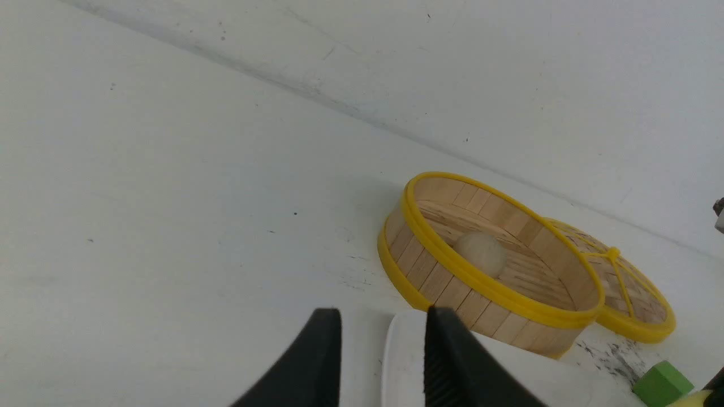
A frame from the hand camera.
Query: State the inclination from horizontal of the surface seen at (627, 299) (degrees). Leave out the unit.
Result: 13
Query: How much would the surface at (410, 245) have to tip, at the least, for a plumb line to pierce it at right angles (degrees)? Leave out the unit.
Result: 90
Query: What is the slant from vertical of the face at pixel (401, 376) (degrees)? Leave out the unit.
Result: 84
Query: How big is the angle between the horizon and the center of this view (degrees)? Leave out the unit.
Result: 27
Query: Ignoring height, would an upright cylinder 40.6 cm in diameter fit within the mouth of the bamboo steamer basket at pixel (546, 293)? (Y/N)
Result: N
